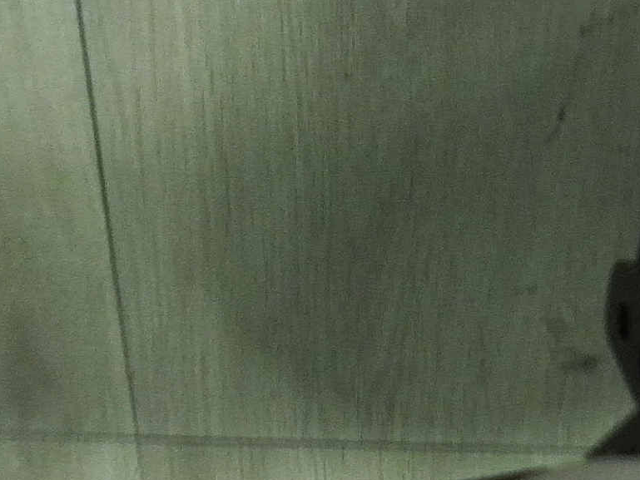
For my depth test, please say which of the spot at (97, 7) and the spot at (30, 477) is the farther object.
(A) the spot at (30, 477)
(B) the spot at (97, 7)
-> (A)
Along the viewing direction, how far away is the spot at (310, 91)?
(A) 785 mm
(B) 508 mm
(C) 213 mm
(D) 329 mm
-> (D)
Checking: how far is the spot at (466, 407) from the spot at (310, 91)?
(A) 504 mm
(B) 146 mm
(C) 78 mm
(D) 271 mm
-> (B)
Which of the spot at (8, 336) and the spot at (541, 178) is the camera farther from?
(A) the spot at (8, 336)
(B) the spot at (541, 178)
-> (A)
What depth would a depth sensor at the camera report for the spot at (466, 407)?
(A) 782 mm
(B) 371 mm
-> (B)
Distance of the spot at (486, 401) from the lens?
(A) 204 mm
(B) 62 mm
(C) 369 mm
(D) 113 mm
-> (C)
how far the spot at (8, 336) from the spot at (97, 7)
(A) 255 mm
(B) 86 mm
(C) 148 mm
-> (C)
